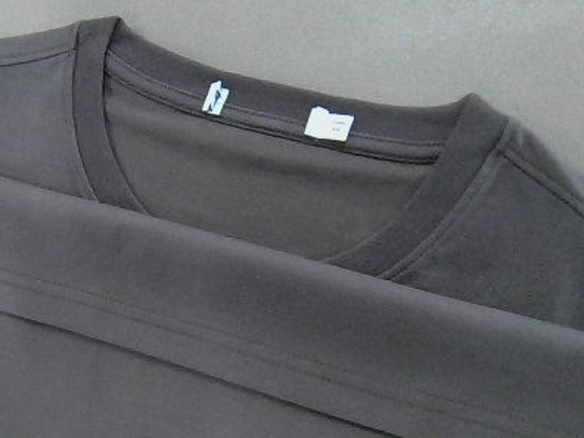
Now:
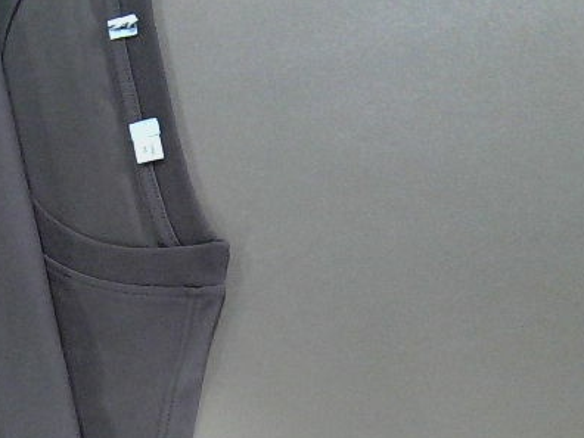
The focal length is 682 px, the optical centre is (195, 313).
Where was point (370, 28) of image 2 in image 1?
[375, 39]
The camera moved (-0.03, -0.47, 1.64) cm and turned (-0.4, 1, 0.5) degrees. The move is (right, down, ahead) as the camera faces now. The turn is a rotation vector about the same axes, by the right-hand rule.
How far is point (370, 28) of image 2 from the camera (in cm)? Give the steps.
Same point in image 1: (375, 39)
Lens distortion: small
Corrected for the turn = (375, 39) rotated by (0.4, -1, -0.5) degrees = (360, 33)
Shift in x = 360 - 370 = -10 px
Pixels from centre = 360 - 195 = 165 px
Depth = (focal length * move right - pixels from centre * move ahead) / shift = (682 * (-0.03) - 165 * 1.64) / (-10) = (-20.46 - 270.6) / (-10) = -291.06 / (-10) = 29.1 cm
